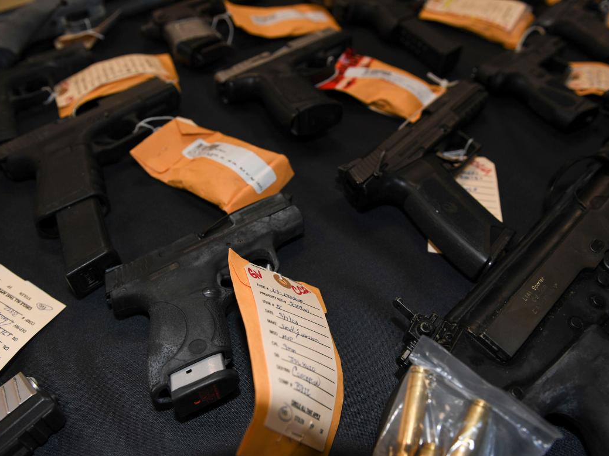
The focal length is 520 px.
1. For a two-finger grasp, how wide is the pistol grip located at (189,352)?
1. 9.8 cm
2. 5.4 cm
2
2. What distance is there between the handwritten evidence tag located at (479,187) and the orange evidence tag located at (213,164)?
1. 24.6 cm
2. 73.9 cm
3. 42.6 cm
1
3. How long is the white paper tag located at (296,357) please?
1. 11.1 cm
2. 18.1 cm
1
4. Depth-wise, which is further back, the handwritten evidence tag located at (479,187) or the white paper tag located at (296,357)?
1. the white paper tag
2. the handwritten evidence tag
2
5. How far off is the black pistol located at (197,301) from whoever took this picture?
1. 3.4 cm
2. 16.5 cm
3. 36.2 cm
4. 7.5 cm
3
